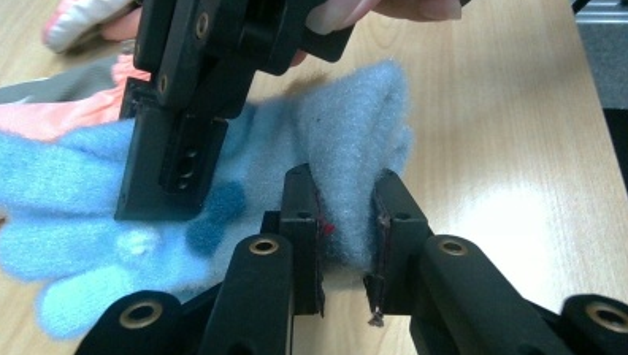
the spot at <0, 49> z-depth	32.3 centimetres
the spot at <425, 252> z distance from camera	7.1 centimetres
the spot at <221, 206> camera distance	10.6 centimetres
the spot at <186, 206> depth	10.5 centimetres
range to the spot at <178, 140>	9.2 centimetres
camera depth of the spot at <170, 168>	9.4 centimetres
